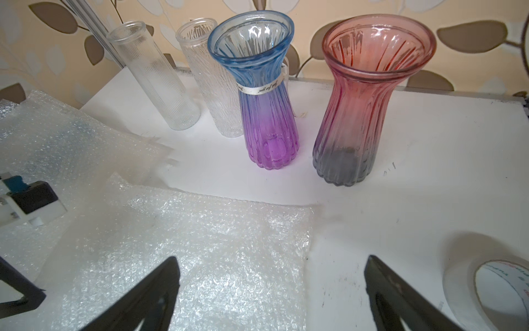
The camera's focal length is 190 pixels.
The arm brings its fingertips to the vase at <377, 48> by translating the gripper 122mm right, 102mm up and 179mm forward.
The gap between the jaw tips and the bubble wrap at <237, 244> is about 229mm.
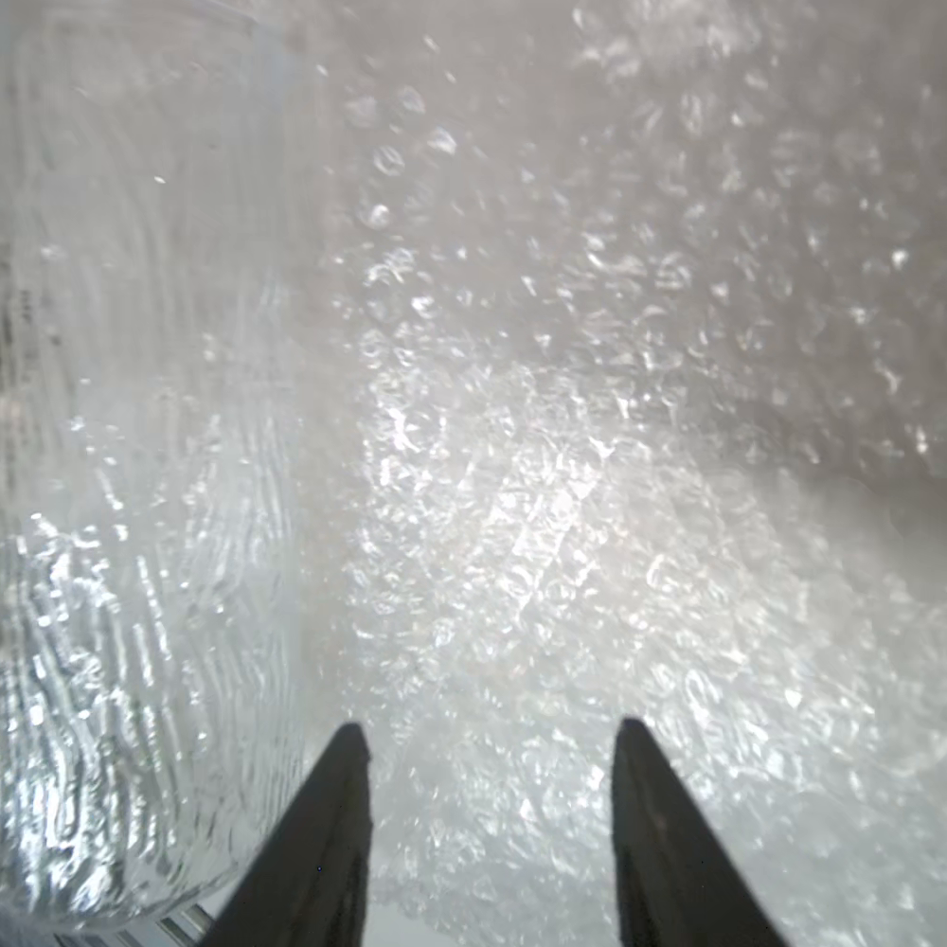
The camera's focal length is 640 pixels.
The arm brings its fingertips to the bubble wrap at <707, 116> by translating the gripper 46mm right, 79mm up and 75mm forward.
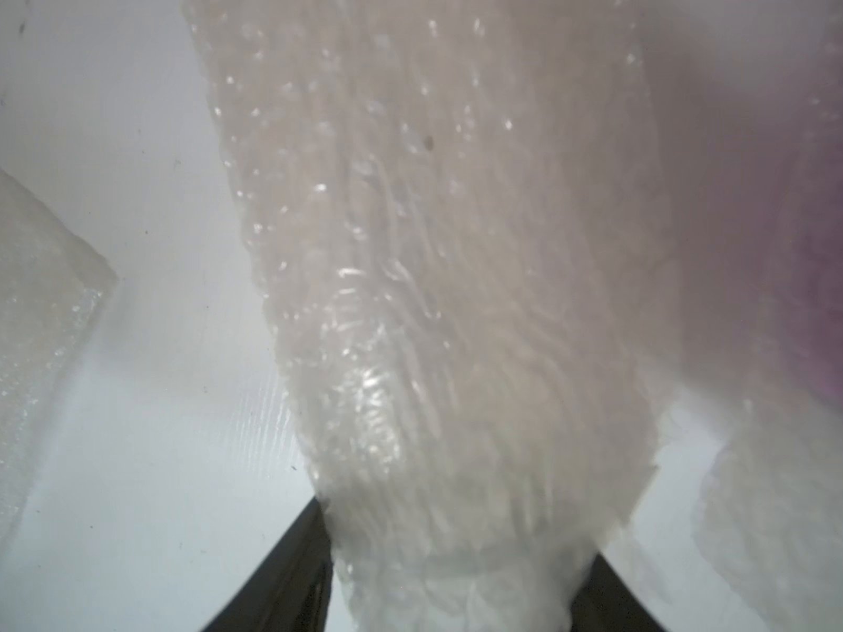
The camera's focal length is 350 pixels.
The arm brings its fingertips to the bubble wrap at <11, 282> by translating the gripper 251mm left, 7mm up and 133mm forward.
